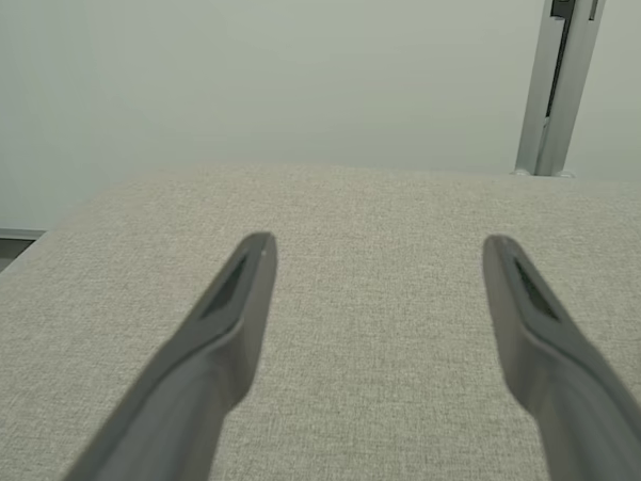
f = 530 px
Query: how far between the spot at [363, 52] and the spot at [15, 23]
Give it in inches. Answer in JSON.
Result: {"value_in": 20.5}
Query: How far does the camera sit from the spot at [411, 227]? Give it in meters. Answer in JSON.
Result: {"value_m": 0.398}
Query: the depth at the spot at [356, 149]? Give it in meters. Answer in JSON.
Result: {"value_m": 0.819}
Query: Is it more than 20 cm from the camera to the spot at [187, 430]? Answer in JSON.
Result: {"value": false}
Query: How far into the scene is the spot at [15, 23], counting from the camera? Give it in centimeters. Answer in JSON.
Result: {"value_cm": 78.9}
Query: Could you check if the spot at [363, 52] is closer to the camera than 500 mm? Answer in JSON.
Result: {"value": false}
